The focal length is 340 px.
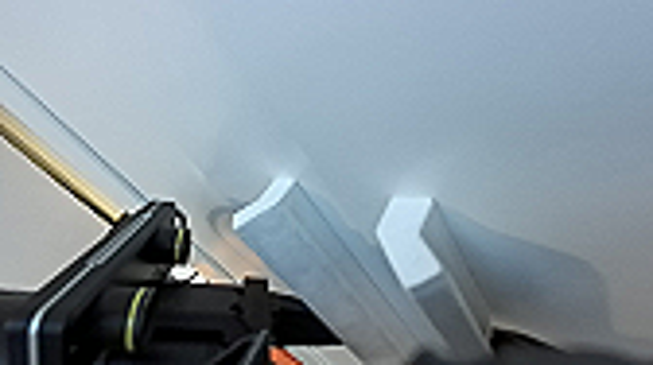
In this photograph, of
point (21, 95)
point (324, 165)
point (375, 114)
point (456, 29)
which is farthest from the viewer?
point (21, 95)

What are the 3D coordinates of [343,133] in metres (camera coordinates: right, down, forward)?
(0.008, -0.016, 0.104)

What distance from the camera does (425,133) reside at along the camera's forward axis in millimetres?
87

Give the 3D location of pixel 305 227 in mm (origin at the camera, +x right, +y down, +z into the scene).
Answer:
(-5, 18, 145)

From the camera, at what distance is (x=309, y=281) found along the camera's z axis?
0.511ft

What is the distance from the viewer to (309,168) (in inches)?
5.09

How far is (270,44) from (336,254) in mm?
97

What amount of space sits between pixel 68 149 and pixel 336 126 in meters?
0.33

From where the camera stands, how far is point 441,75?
7.3 cm

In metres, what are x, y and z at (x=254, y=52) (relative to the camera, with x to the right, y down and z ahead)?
(-0.018, -0.039, 0.098)

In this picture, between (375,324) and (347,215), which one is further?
(375,324)

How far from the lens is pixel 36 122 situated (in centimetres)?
30.7

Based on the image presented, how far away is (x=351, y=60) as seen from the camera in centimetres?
8.2

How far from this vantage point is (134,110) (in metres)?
0.18

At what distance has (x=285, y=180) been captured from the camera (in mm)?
141

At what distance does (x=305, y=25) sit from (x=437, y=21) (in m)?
0.03

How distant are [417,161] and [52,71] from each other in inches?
9.23

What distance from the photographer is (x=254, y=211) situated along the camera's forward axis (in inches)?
5.44

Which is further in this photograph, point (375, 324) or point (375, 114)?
point (375, 324)

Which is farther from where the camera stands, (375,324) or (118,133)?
(118,133)

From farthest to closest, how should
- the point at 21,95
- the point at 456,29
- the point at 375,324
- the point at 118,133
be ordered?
1. the point at 21,95
2. the point at 118,133
3. the point at 375,324
4. the point at 456,29

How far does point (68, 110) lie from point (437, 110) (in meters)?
0.28
